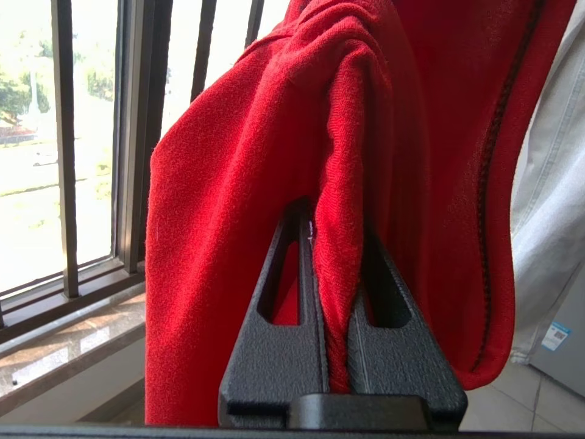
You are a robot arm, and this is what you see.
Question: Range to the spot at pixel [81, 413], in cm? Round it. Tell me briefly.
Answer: Roughly 79 centimeters from the viewpoint.

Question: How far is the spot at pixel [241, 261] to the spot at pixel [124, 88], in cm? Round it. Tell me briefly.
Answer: It comes to 72 centimeters.

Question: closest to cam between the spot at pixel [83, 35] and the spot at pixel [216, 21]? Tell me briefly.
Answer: The spot at pixel [83, 35] is in front.

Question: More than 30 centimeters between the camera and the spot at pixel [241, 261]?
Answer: nope

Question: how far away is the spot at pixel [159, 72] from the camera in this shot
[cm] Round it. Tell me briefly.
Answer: That's 74 centimeters.

